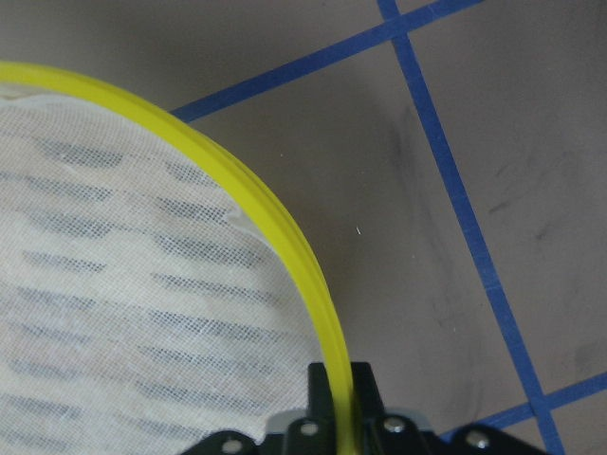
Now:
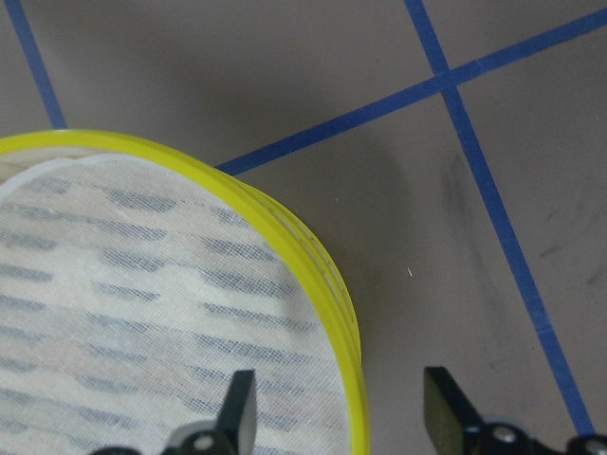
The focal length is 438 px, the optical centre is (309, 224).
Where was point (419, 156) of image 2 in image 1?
[368, 108]
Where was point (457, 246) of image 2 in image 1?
[407, 203]
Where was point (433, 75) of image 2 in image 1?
[383, 21]
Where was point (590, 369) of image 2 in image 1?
[536, 324]
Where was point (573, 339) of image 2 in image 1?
[520, 295]
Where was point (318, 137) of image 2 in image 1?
[261, 88]
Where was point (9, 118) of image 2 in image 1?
out of view
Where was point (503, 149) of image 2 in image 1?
[454, 101]
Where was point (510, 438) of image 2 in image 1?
on the gripper
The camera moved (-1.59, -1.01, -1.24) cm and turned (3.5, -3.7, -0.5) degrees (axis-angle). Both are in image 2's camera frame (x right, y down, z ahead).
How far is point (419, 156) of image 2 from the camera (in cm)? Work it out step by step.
In image 1: (368, 108)
Lens distortion: small
With the camera's turn undone = (368, 108) rotated by (-3.5, 3.7, 0.5) degrees = (397, 136)
Shift in x = 397 − 419 = -22 px
Pixels from centre = 397 − 309 = 88 px
Depth = (focal length × move right − pixels from centre × move ahead) ÷ shift = (438 × (-1.59) − 88 × (-1.24)) ÷ (-22) = (-696.42 − (-109.12)) ÷ (-22) = -587.3 ÷ (-22) = 26.7 cm
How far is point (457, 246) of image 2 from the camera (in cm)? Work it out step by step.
In image 1: (407, 203)
Lens distortion: small
With the camera's turn undone = (407, 203) rotated by (-3.5, 3.7, 0.5) degrees = (437, 231)
Shift in x = 437 − 457 = -20 px
Pixels from centre = 437 − 309 = 128 px
Depth = (focal length × move right − pixels from centre × move ahead) ÷ shift = (438 × (-1.59) − 128 × (-1.24)) ÷ (-20) = (-696.42 − (-158.72)) ÷ (-20) = -537.7 ÷ (-20) = 26.9 cm
